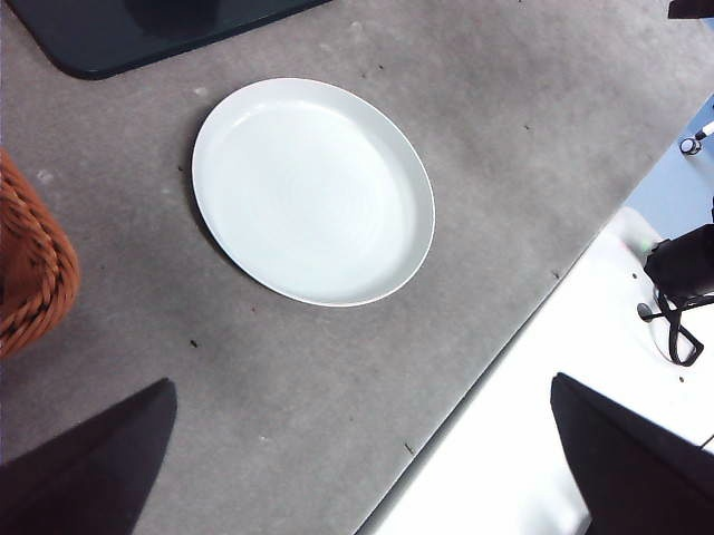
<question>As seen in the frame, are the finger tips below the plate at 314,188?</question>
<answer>Yes.</answer>
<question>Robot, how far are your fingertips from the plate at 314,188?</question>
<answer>11.1 in.</answer>
